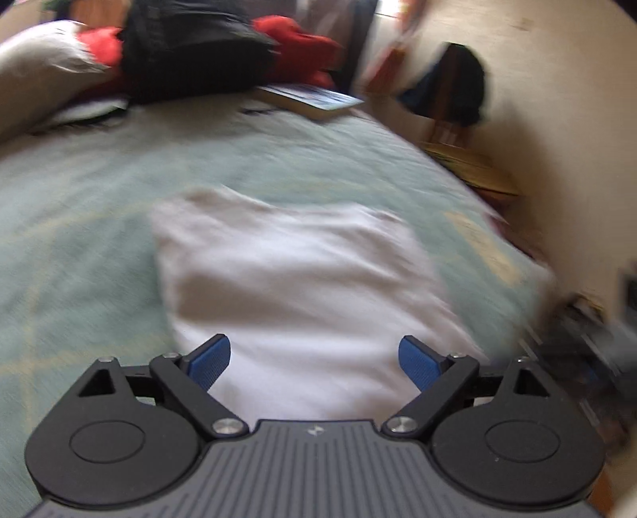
How far is the book @ x=314, y=99 to the folded white garment @ x=294, y=287?
Answer: 60.5 centimeters.
How far is the pale green bedspread @ x=71, y=223 to the black bag @ x=195, y=52?
Answer: 41.6 centimeters.
How far is the spot at pixel x=176, y=118 to the wooden stand @ x=473, y=167?
Answer: 116.5 centimeters.
How far is the spot at pixel x=365, y=170 to the spot at pixel x=334, y=191?
Answer: 12.1 centimeters.
How far is the spot at pixel x=380, y=304 to the spot at pixel x=151, y=154?
Answer: 33.9 centimeters.
